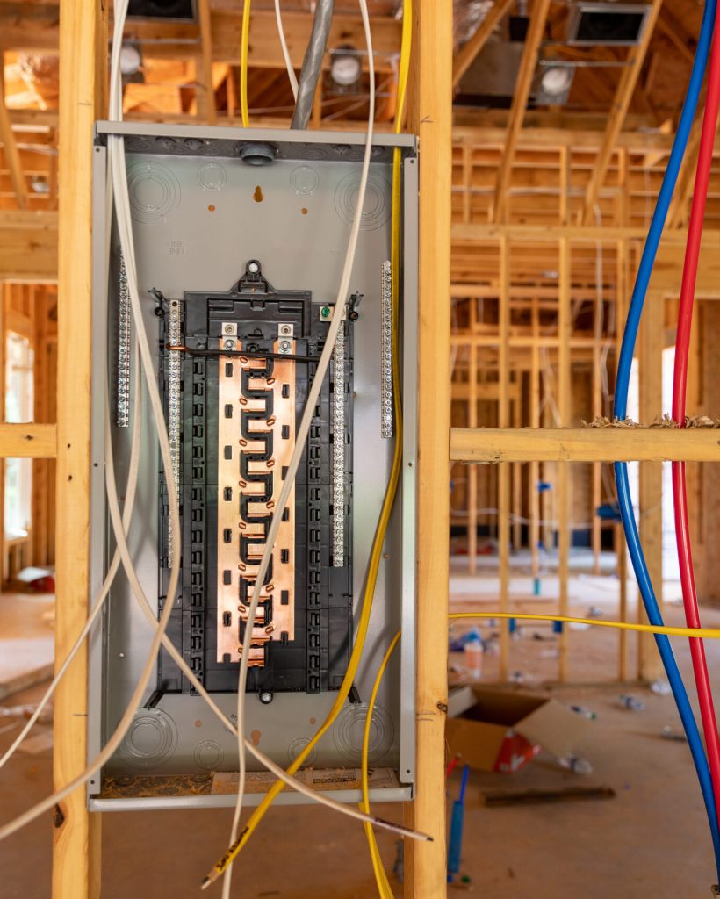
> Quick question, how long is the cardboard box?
Around 56 centimeters long.
